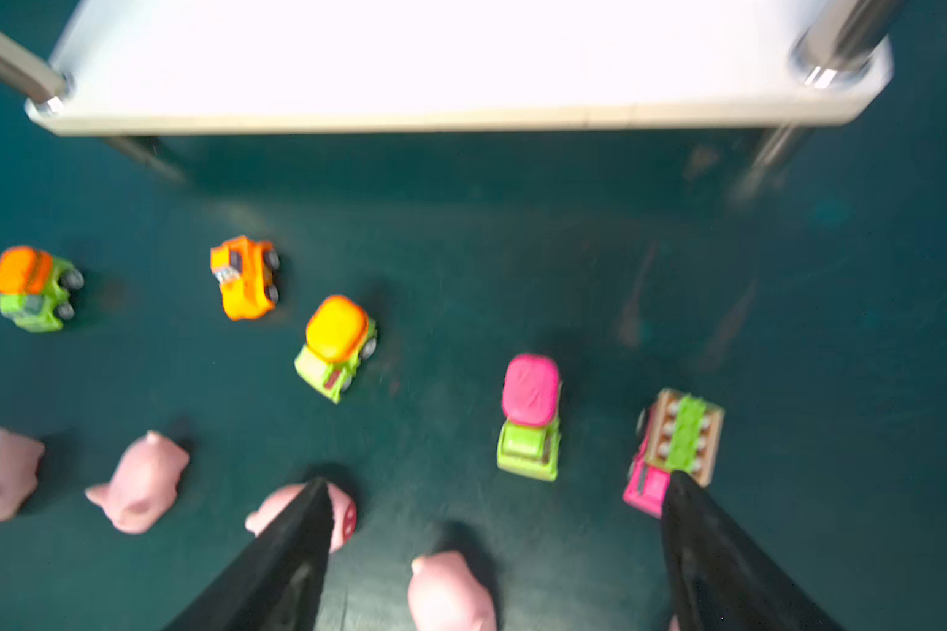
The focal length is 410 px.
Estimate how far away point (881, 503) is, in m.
0.181
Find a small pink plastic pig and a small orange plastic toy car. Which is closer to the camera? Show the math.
Small pink plastic pig: pixel (137, 498), depth ≈ 22.4 cm
Small orange plastic toy car: pixel (244, 263), depth ≈ 25.6 cm
Comparison: 22.4 < 25.6
Closer to the camera: small pink plastic pig
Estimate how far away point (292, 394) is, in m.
0.249
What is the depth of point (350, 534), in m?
0.215
